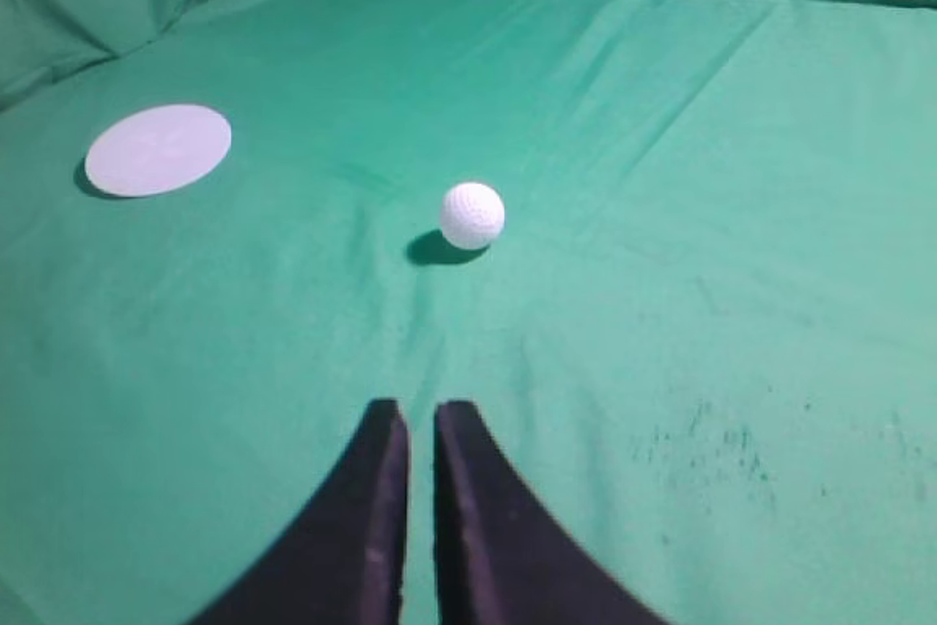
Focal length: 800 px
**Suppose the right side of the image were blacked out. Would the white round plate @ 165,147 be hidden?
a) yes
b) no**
b) no

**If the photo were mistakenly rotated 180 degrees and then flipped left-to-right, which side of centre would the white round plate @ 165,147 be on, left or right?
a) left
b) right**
a) left

